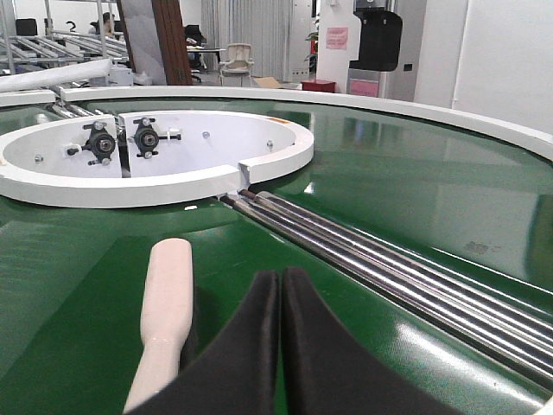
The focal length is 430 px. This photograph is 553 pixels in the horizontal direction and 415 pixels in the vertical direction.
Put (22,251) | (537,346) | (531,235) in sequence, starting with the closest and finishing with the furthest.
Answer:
(537,346) < (22,251) < (531,235)

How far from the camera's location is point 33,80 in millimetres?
1759

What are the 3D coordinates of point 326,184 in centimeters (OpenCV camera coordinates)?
(8.3, -1.3, 75.2)

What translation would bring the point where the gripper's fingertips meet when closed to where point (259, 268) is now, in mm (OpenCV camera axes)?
(-22, 56, 358)

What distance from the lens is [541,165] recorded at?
88.4 cm

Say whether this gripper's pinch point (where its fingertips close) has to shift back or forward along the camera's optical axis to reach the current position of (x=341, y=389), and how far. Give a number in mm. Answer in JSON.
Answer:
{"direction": "back", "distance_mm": 56}

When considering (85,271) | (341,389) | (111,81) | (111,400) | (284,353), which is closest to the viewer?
(341,389)

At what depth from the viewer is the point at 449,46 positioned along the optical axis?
3.42 meters

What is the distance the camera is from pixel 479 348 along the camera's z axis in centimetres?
36.6

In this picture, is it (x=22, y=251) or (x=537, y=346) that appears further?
(x=22, y=251)

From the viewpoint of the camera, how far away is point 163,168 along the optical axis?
3.805 ft

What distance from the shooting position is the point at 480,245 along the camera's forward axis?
0.55 metres

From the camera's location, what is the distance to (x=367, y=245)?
1.764 ft

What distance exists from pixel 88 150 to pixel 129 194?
1.592 feet

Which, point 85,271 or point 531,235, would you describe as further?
point 531,235

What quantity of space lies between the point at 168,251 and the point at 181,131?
80.1cm

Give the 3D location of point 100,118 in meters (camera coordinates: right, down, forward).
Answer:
(-0.431, -0.177, 1.037)

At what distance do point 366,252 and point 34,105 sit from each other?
1.32 meters

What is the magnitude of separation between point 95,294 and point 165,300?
145mm

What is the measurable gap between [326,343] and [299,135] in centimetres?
86.3

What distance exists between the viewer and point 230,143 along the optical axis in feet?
3.74

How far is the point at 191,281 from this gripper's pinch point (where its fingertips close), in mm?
251

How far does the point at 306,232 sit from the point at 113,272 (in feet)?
0.80

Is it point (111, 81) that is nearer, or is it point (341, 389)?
point (341, 389)

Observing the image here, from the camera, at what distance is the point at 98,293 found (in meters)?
0.43

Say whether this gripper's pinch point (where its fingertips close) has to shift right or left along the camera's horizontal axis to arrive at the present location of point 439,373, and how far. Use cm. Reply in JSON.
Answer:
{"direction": "right", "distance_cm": 12.5}

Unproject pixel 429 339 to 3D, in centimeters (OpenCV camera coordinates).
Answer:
(13.1, 12.8, 37.5)
